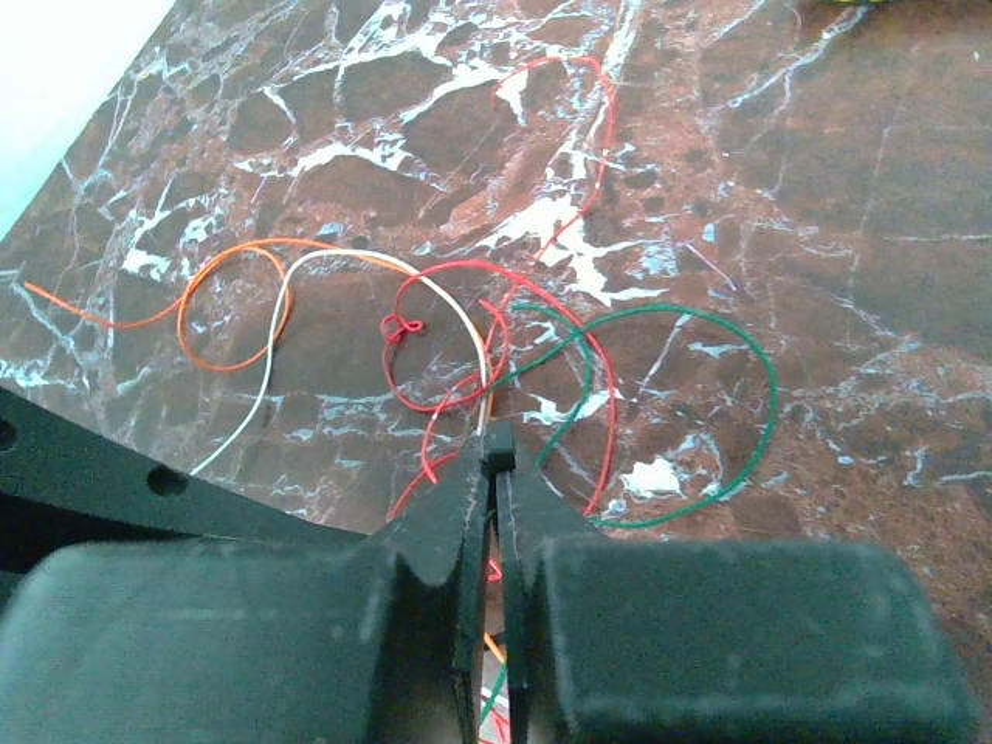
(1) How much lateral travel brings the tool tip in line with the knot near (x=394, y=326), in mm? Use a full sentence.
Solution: In the left-right direction, the knot near (x=394, y=326) is displaced from the claw by 47 millimetres to the left.
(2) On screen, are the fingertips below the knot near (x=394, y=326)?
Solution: Yes.
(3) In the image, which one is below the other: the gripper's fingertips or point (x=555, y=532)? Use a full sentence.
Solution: Point (x=555, y=532) appears below the gripper's fingertips in the image.
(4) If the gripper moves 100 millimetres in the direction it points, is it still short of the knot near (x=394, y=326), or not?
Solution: yes
